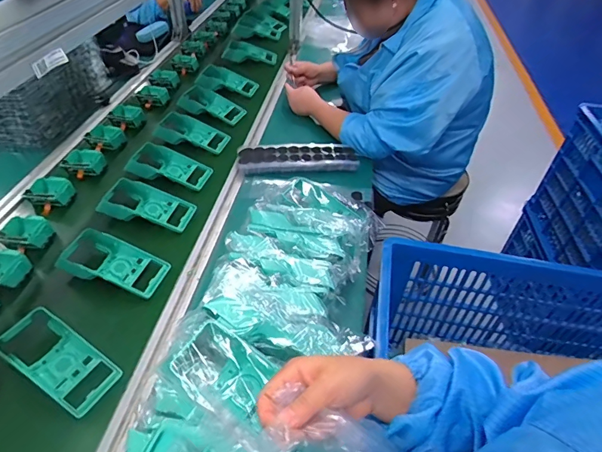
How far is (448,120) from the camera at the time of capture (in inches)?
40.43

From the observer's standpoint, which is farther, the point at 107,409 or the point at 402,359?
the point at 107,409

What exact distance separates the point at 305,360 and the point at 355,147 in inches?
30.73

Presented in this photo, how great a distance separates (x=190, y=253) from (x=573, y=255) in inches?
51.68

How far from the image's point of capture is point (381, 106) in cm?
100.0

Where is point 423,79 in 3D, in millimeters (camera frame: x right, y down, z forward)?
(284, -339, 948)

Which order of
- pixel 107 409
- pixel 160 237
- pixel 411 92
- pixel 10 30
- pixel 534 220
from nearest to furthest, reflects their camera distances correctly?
pixel 10 30
pixel 107 409
pixel 160 237
pixel 411 92
pixel 534 220

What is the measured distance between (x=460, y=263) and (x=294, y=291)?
1.201 ft

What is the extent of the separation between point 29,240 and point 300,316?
0.542 m

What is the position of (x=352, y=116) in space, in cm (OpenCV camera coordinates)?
(13.4, -28.3, 105.9)

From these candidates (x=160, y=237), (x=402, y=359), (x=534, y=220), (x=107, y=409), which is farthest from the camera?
(x=534, y=220)

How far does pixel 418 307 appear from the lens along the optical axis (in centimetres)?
91.8

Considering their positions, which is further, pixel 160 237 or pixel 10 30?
pixel 160 237

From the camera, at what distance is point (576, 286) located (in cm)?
80.6

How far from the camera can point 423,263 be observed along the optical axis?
2.714ft

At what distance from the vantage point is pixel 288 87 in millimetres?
1210

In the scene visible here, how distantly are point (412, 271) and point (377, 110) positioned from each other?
1.354ft

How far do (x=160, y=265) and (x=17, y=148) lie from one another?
1.901ft

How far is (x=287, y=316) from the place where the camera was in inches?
23.11

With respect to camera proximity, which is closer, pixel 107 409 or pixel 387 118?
pixel 107 409

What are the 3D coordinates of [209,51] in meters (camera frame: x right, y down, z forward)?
(-0.354, -0.679, 1.585)

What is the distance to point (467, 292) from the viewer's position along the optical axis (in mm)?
852

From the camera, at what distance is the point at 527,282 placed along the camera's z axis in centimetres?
79.5
